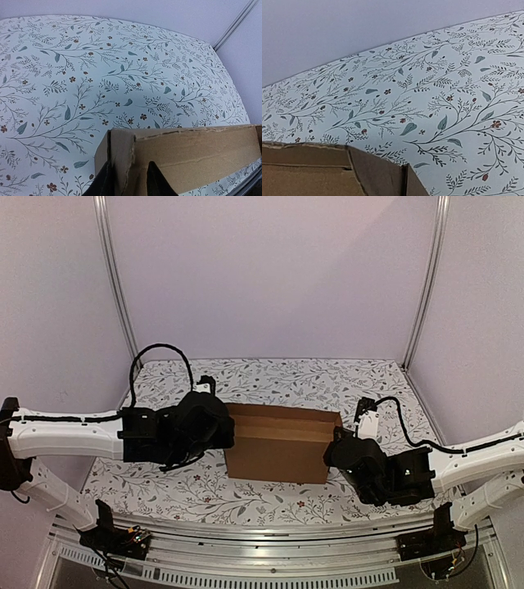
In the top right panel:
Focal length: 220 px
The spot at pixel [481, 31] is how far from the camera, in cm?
52.9 cm
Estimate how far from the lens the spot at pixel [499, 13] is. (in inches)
22.1 in
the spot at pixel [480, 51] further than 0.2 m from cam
yes
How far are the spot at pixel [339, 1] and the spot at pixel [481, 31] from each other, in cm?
40.3 cm
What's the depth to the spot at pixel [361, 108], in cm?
46.3 cm
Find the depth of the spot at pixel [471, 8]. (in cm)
56.3 cm
